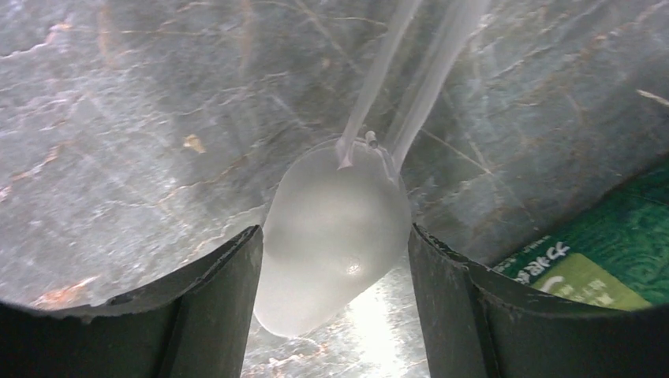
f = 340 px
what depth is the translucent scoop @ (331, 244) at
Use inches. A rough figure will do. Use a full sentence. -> The translucent scoop @ (331, 244) sits 6 in from the camera.
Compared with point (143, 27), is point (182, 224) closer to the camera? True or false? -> False.
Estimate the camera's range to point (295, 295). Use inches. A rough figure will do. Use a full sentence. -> Along the camera's viewing axis, point (295, 295) is 7 in out.
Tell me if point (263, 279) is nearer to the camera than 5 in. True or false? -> False.
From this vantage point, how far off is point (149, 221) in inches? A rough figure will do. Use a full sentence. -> Point (149, 221) sits 6 in from the camera.
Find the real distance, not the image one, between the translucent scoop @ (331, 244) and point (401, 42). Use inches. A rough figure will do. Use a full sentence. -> The translucent scoop @ (331, 244) and point (401, 42) sit about 4 in from each other.
